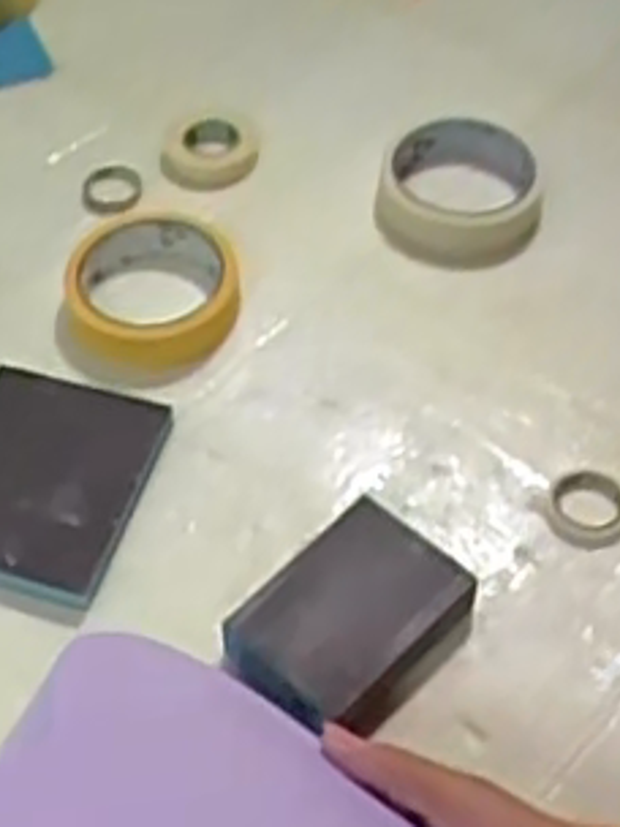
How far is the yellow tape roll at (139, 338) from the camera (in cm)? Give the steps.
Edge pixels: (63, 292), (241, 292)
Actual span ≈ 9.1 cm
Span in the image = 241 - 63 = 178 px
Focal length ≈ 1530 px
Depth = focal length · actual span / span in the image = 1530 · 9.1 / 178 = 78.2 cm
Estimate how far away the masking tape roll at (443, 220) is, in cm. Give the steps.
Edge pixels: (375, 194), (543, 195)
Actual span ≈ 8.8 cm
Span in the image = √((543 - 375)² + (195 - 194)²) = 168 px
Depth = focal length · actual span / span in the image = 1530 · 8.8 / 168 = 80.1 cm
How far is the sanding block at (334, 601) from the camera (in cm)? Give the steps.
Edge pixels: (270, 701), (431, 542)
Actual span ≈ 9.9 cm
Span in the image = √((431 - 270)² + (701 - 542)²) = 226 px
Depth = focal length · actual span / span in the image = 1530 · 9.9 / 226 = 67.0 cm
